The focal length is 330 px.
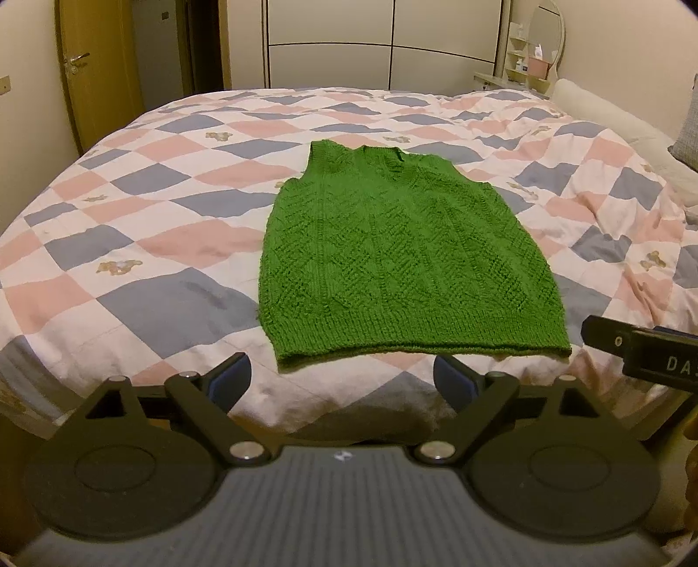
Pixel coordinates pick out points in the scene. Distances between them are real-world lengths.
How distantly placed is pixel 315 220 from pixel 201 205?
0.229 meters

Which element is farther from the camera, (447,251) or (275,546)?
(447,251)

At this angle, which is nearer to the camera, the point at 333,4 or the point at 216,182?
the point at 216,182

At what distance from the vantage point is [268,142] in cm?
75.8

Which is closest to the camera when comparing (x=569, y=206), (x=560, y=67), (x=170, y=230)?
(x=170, y=230)

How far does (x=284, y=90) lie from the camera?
1.246 m

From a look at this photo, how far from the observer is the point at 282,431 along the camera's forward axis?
271 mm

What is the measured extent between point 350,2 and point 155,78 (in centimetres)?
226.0

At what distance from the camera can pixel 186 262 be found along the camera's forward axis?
1.300 feet

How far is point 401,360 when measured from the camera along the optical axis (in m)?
0.307

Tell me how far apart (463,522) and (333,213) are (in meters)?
0.455

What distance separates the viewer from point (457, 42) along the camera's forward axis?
5.860 ft

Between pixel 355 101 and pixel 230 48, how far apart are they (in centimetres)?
140.6

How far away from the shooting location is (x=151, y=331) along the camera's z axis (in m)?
0.306

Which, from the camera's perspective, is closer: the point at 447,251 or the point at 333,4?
the point at 447,251

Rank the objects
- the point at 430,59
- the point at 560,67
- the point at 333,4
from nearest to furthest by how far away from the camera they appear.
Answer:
the point at 560,67
the point at 333,4
the point at 430,59

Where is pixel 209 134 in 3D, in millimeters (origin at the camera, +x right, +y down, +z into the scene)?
(-371, -403, 771)

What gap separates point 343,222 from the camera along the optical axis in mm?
457

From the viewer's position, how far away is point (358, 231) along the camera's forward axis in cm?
44.0

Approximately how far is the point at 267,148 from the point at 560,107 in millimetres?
1414

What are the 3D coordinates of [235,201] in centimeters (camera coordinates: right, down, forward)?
(-19.4, -14.2, 54.3)

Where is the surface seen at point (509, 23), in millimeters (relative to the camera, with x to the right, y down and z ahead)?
(1185, -1862, 1567)

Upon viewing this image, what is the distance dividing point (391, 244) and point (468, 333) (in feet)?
0.520
